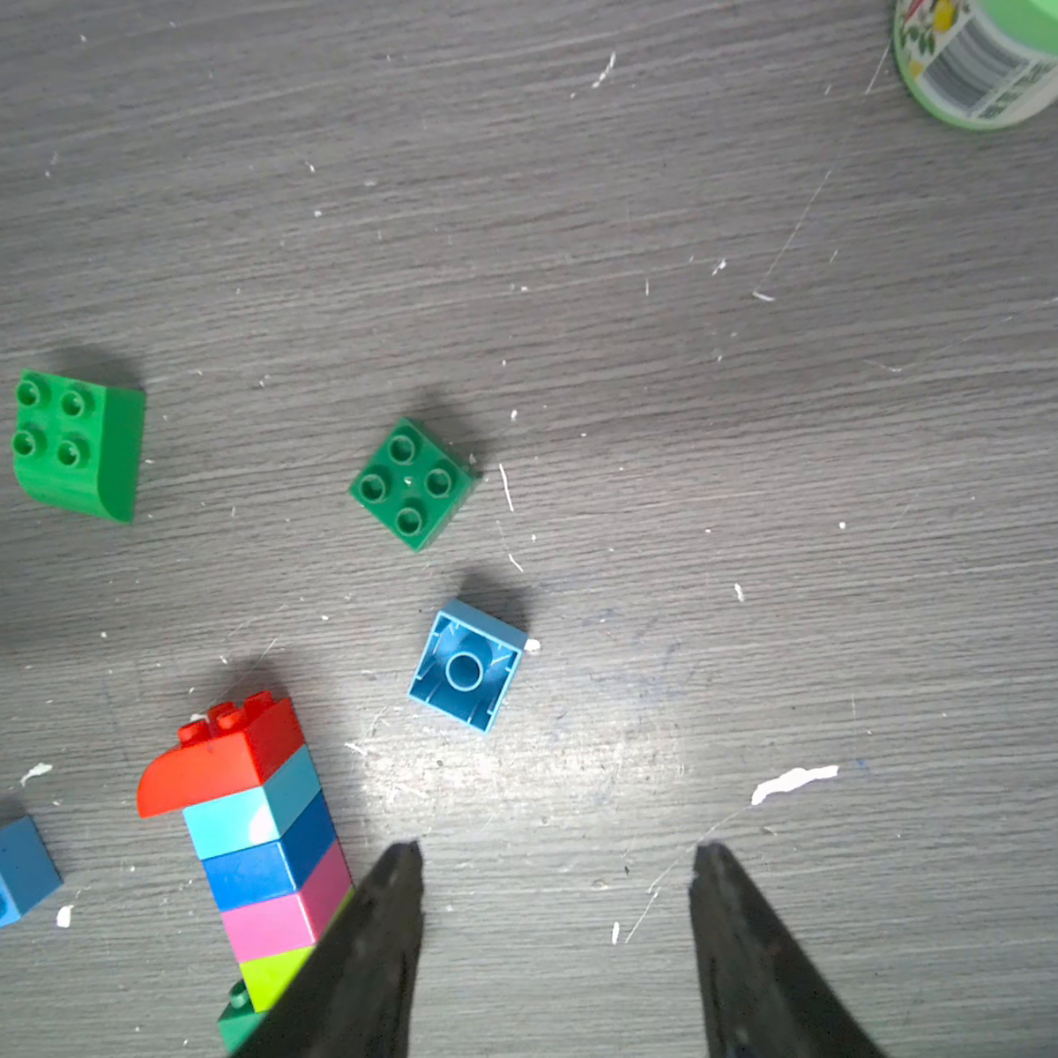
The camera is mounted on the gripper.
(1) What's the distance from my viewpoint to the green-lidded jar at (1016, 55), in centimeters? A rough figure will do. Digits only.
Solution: 16
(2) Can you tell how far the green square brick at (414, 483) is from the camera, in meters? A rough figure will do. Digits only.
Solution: 0.20
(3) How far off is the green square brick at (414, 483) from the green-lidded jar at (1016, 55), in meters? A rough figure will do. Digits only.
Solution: 0.21
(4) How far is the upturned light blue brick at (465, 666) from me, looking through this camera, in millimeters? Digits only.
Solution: 211
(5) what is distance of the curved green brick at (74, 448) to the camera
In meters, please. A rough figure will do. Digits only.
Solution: 0.21
